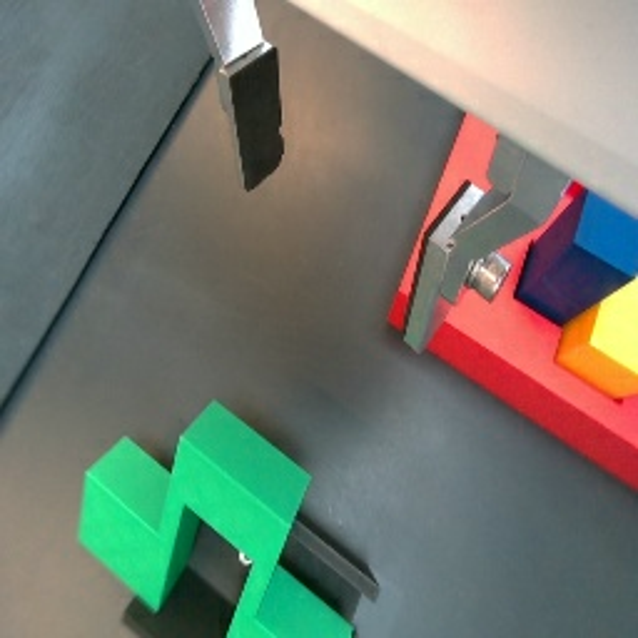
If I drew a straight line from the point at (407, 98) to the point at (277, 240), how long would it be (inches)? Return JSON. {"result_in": 5.8}
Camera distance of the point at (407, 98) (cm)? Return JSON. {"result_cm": 33.4}
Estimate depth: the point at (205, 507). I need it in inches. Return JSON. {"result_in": 7.4}
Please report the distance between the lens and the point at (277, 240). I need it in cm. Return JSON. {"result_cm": 30.8}
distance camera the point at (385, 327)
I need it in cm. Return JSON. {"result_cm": 29.1}
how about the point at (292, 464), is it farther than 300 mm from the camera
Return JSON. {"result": false}
